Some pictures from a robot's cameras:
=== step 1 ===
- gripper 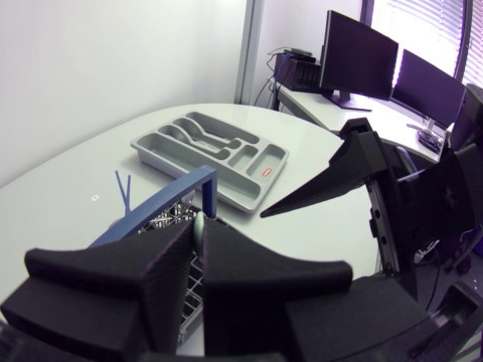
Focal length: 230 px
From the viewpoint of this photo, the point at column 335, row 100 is 131.0 cm away.
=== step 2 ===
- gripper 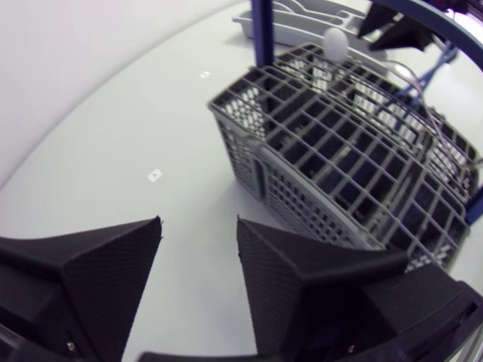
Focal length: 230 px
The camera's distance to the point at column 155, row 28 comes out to 51.2 cm.
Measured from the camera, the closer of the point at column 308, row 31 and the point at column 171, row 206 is the point at column 171, row 206.
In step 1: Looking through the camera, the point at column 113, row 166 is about 53.7 cm away.
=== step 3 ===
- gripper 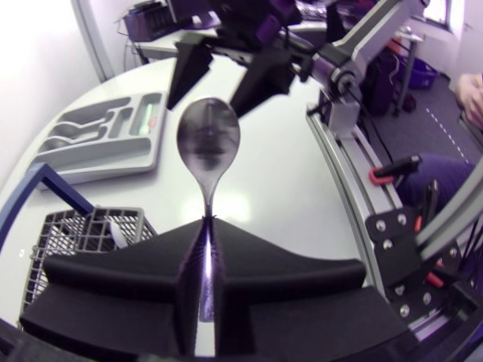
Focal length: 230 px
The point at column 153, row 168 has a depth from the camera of 41.1 cm.
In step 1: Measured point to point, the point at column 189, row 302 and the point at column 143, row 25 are 82.1 cm apart.
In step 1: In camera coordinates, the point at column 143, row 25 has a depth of 60.2 cm.
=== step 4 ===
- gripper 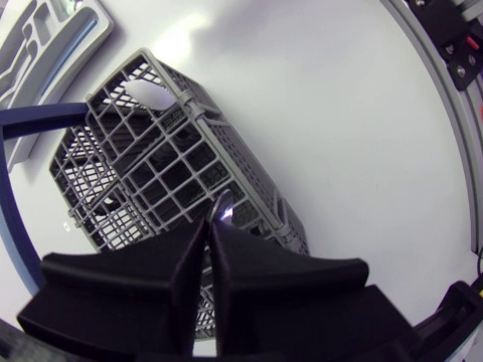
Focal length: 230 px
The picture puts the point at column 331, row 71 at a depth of 21.6 cm.
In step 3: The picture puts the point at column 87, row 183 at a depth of 39.8 cm.
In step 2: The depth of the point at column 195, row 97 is 37.6 cm.
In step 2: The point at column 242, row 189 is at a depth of 27.2 cm.
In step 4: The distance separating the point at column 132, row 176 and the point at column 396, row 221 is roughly 29.5 cm.
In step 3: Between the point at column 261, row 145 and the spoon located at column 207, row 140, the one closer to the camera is the spoon located at column 207, row 140.
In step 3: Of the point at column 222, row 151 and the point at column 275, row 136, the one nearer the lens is the point at column 222, row 151.
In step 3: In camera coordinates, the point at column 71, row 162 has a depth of 42.6 cm.
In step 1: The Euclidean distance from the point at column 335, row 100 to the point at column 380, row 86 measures 37.3 cm.
